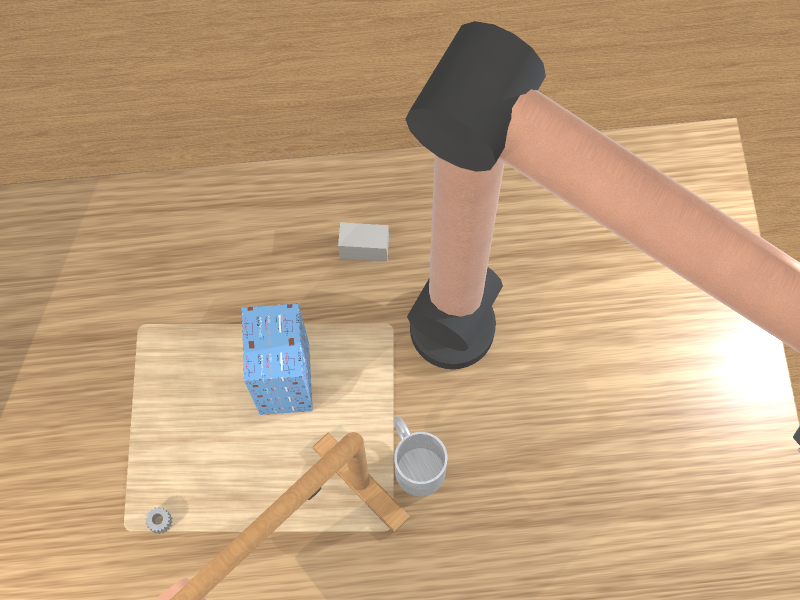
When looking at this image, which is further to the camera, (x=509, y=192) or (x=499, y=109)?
(x=509, y=192)

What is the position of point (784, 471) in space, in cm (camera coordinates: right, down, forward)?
(52.0, 23.2, 170.9)

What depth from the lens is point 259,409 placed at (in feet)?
5.607

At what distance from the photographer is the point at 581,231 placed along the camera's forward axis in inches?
71.89

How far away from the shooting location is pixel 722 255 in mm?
1135

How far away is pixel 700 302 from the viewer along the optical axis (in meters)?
1.789

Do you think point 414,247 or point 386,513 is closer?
point 386,513

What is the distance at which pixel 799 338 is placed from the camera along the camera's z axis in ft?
3.811

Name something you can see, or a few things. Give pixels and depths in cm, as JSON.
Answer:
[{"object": "gear", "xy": [153, 517], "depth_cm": 167.8}, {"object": "mug", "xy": [419, 461], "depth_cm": 171.3}]

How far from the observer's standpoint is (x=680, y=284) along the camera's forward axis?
1.798 m

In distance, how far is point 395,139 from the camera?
285.4cm

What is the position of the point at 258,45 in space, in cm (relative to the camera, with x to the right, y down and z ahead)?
(-32.9, -59.2, 293.6)

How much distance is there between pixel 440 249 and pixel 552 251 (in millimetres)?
430

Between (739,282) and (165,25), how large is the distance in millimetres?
2101

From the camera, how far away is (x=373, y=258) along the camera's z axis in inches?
71.05

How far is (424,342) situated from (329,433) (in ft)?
0.590

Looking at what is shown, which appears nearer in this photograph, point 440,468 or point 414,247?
point 440,468

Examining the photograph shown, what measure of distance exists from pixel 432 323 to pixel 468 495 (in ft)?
0.820
